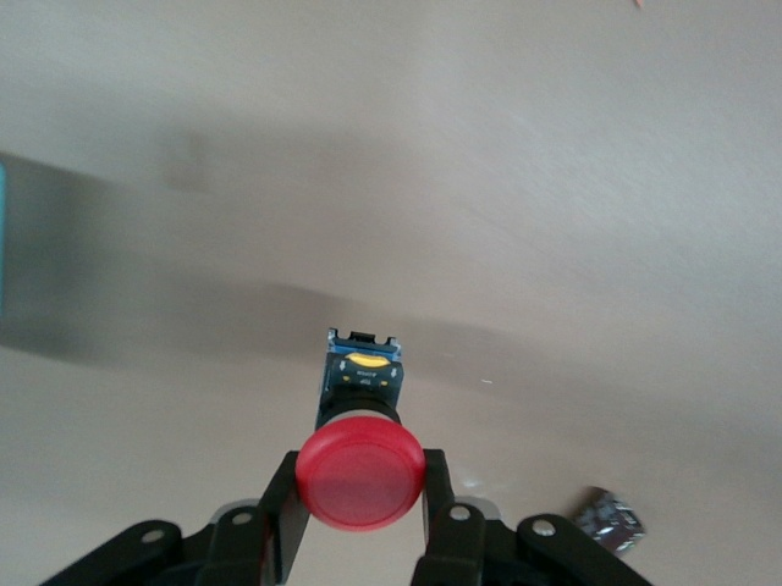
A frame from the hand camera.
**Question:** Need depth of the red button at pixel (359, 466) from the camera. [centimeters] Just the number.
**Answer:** 13.5

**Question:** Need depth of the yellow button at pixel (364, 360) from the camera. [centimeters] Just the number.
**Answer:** 16.9

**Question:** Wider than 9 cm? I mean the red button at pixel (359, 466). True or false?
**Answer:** False.

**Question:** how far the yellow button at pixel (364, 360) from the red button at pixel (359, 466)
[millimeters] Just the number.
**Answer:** 43

